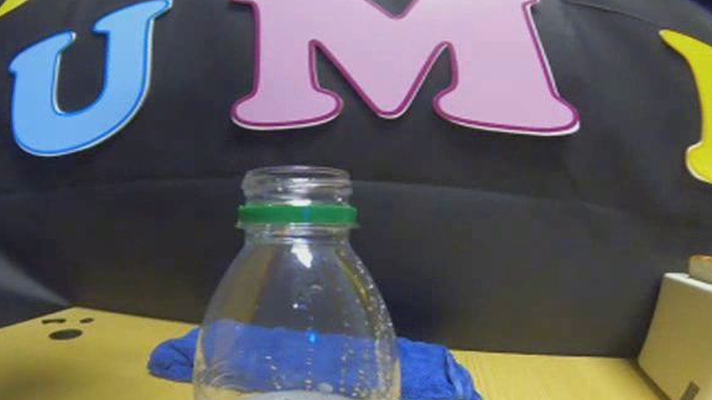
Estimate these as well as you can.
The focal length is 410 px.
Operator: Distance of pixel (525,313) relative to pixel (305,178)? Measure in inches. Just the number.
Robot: 18.4
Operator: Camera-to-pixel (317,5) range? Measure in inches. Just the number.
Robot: 17.9
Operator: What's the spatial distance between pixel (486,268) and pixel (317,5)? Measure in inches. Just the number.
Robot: 17.0
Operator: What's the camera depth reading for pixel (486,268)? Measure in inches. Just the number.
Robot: 18.6
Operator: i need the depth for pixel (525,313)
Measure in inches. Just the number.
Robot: 18.5
